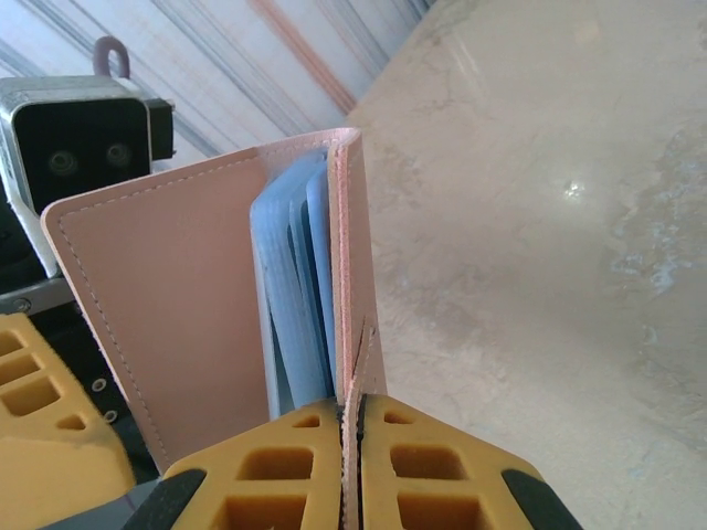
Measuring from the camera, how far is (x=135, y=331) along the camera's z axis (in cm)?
11.4

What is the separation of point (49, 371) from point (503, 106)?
511mm

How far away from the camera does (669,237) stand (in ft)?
1.031

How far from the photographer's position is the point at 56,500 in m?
0.102

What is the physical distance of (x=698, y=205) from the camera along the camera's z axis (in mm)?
314

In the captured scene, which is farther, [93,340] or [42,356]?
[93,340]

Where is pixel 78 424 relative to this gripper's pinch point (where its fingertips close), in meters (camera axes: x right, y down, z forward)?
(-0.068, 0.006, 0.012)

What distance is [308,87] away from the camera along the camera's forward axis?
29.43 inches

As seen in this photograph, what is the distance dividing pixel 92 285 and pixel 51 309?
2.98 inches

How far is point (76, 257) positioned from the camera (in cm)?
10.4

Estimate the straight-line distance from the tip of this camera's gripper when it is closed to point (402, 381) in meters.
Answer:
0.310

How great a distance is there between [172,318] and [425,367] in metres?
0.300

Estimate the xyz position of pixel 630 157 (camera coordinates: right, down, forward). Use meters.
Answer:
(0.238, -0.090, 0.368)

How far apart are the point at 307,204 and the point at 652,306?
0.306 m

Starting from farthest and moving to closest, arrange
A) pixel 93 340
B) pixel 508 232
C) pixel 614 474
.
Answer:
pixel 508 232 > pixel 614 474 > pixel 93 340

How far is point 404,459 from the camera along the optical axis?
7.2 cm

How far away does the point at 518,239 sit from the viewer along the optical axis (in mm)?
395

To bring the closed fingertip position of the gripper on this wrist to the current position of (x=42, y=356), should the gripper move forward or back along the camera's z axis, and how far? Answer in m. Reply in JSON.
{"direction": "forward", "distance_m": 0.024}

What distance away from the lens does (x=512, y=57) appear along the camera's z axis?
54.0 cm

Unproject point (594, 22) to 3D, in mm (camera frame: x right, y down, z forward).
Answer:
(272, -267, 480)

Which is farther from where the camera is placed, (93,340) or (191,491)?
(93,340)

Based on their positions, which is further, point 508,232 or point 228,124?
point 228,124

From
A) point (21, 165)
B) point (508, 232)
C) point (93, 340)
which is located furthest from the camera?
point (508, 232)

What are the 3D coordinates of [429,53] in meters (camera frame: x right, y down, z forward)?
(0.122, -0.325, 0.674)

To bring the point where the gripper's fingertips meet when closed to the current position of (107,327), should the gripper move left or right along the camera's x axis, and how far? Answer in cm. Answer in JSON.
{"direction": "left", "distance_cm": 6.3}

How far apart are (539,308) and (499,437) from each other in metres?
0.106

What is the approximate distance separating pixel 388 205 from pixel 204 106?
13.67 inches
